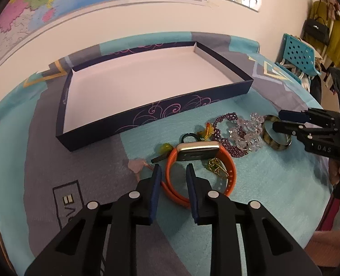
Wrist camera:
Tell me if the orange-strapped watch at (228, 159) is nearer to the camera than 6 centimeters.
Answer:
No.
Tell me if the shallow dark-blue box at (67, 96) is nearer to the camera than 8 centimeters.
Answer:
No.
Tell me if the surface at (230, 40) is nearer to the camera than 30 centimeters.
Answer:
No.
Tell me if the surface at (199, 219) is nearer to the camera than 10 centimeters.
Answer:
Yes.
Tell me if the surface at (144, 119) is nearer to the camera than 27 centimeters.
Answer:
Yes.
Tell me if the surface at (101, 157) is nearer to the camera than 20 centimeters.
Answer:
Yes.
